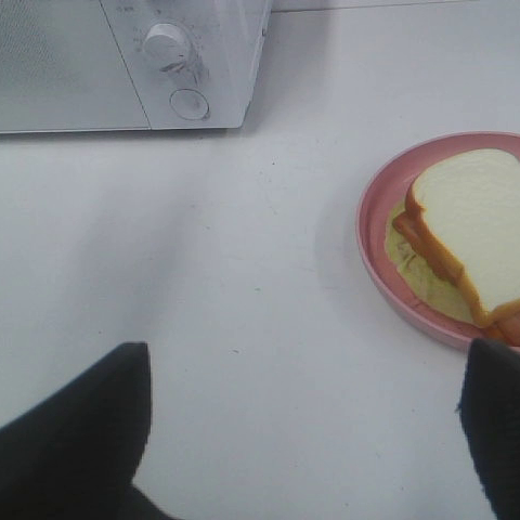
the dial seen at (166, 44) lateral side relative to the gripper - Left.
sideways move to the round pink plate seen at (382, 206) - Right: 70 mm.
the round button seen at (189, 104) left/right from fingers - Left: 102 mm.
jaw tip to the sandwich seen at (506, 233) distance - 290 mm.
gripper line to the dial seen at (166, 44), vertical (wrist cam) - Up: 63 mm.
jaw tips to the round button seen at (189, 104) forward along the gripper's axis - 423 mm.
